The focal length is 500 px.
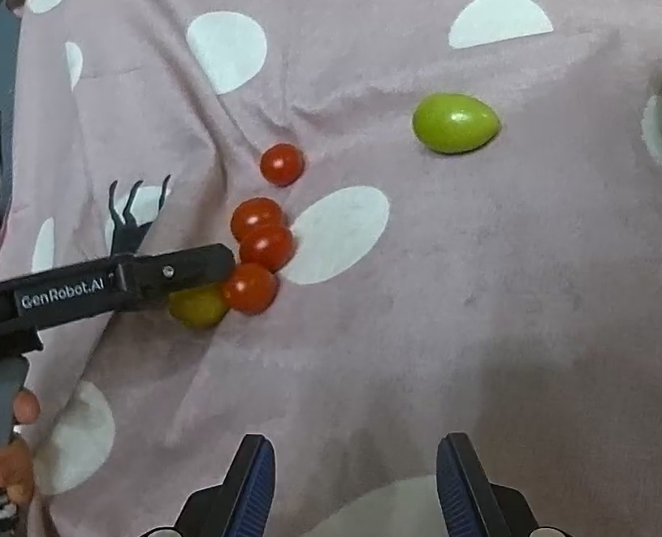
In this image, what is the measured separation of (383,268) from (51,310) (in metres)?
0.145

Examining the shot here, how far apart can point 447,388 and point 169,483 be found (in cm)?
11.9

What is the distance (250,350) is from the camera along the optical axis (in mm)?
240

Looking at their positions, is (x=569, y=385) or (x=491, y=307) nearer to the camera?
(x=569, y=385)

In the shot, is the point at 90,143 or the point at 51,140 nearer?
the point at 90,143

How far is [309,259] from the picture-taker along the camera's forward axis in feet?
0.874

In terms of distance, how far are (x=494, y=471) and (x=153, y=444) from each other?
0.163 metres

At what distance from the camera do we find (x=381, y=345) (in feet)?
0.657

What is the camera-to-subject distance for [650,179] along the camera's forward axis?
14.8cm

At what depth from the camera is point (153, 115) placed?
14.28 inches

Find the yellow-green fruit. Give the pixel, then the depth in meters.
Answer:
(197, 307), 0.255 meters

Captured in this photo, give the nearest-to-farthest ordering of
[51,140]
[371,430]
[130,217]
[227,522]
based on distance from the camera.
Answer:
[227,522] < [371,430] < [130,217] < [51,140]

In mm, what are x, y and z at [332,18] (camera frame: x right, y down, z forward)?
(-1, -183, 332)

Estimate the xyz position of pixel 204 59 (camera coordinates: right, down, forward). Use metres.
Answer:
(-0.096, -0.158, 0.346)

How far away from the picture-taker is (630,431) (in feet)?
0.361

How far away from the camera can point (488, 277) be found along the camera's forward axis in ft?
0.632

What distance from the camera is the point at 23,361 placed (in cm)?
18.7

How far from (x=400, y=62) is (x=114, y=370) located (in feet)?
0.829
